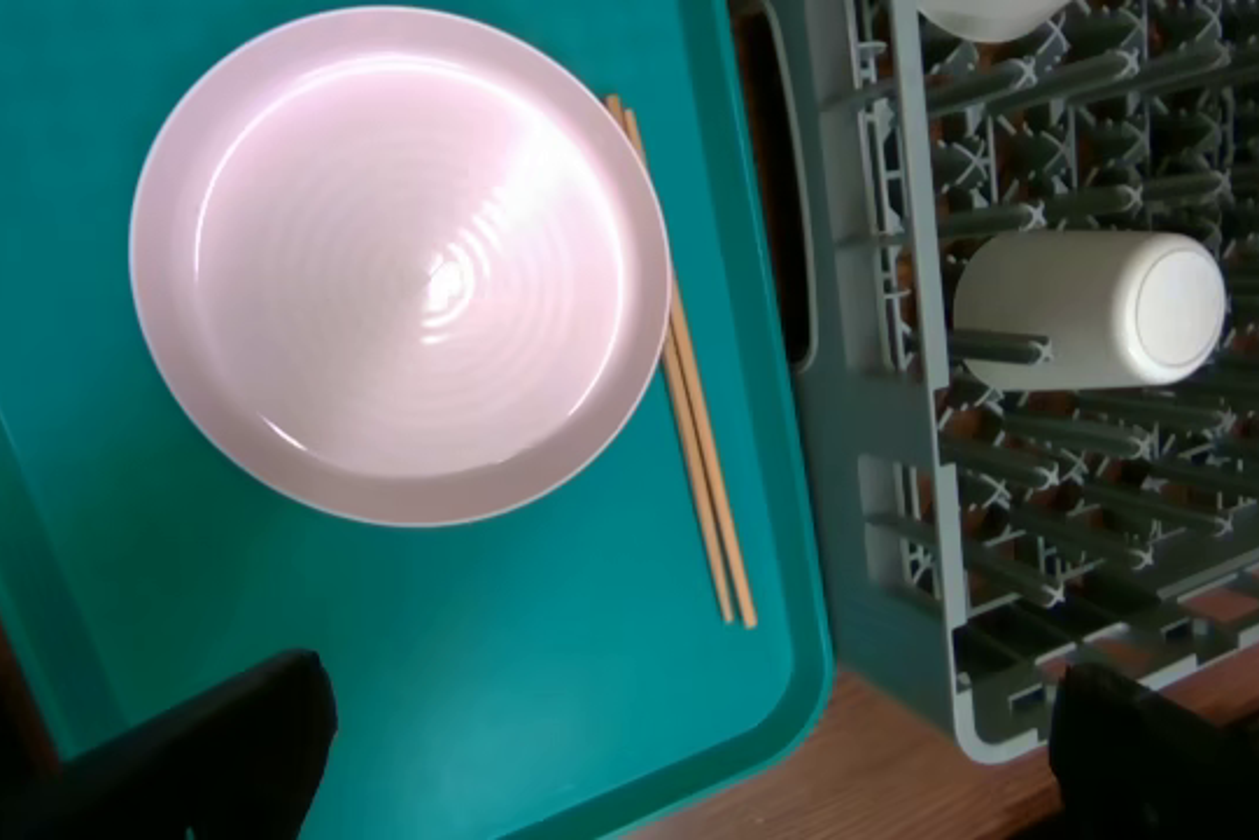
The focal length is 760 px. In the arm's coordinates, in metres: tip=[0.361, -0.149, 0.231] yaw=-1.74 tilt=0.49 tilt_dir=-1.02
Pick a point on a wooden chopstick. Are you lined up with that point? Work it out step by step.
Wooden chopstick: pixel (688, 404)
Going straight down, the gripper lands at: (483, 429)
Offset right in the picture ≈ 0.089 m
Offset up in the picture ≈ 0.006 m
Picture right, in the arm's axes = (cos(yaw), sin(yaw)) = (cos(-1.74), sin(-1.74)) = (-0.168, -0.986)
Picture up, in the arm's axes = (-sin(yaw), cos(yaw)) = (0.986, -0.168)
Move = offset right × picture right + offset up × picture up = 0.089 × (-0.168, -0.986) + 0.006 × (0.986, -0.168) = (-0.009, -0.089) m
New position = tip + move = (0.361, -0.149) + (-0.009, -0.089) = (0.352, -0.238) m
Length of the move = √((-0.009)² + (-0.089)²) = 0.089 m
Lined up (within 0.02 m)? 0.089 ≥ 0.02, so no
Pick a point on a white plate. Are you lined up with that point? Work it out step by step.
White plate: pixel (399, 246)
Going straight down, the gripper lands at: (483, 429)
Offset right in the picture ≈ -0.028 m
Offset up in the picture ≈ 0.071 m
Picture right, in the arm's axes = (cos(yaw), sin(yaw)) = (cos(-1.74), sin(-1.74)) = (-0.168, -0.986)
Picture up, in the arm's axes = (-sin(yaw), cos(yaw)) = (0.986, -0.168)
Move = offset right × picture right + offset up × picture up = -0.028 × (-0.168, -0.986) + 0.071 × (0.986, -0.168) = (0.075, 0.016) m
New position = tip + move = (0.361, -0.149) + (0.075, 0.016) = (0.436, -0.133) m
Length of the move = √(0.075² + 0.016²) = 0.077 m
Lined up (within 0.02 m)? 0.077 ≥ 0.02, so no
